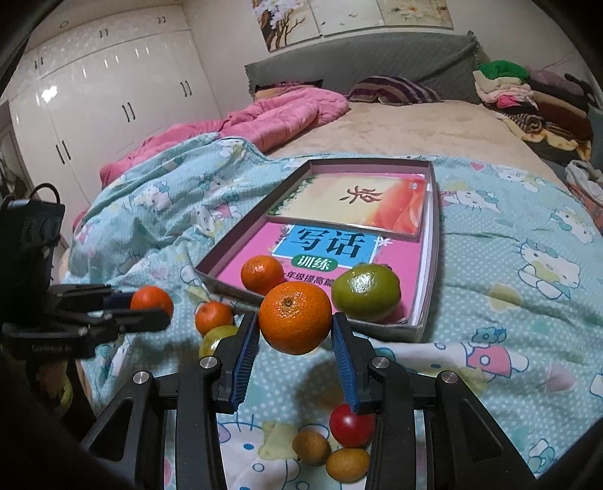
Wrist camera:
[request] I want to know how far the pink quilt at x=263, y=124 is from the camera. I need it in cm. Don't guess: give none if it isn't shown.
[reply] 65.2
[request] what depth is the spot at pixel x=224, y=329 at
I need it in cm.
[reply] 17.5
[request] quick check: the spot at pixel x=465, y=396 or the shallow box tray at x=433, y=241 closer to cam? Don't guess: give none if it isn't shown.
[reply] spot at pixel x=465, y=396
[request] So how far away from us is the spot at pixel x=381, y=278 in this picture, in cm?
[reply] 15.7
